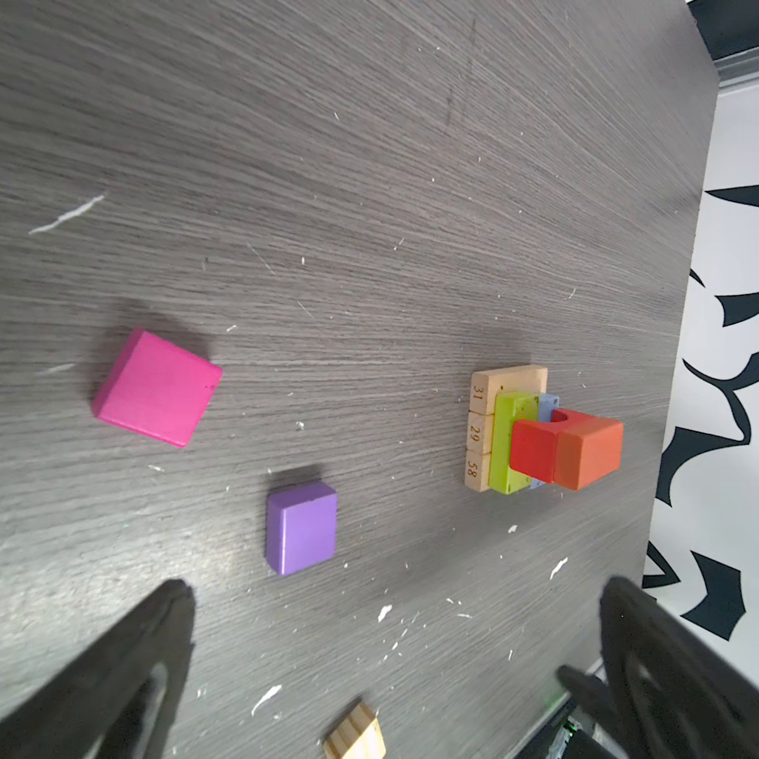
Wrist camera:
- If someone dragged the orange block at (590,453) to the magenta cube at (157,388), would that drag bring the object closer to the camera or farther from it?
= closer
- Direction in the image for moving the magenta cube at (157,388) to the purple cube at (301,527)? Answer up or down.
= down
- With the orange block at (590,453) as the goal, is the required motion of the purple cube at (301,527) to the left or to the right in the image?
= right
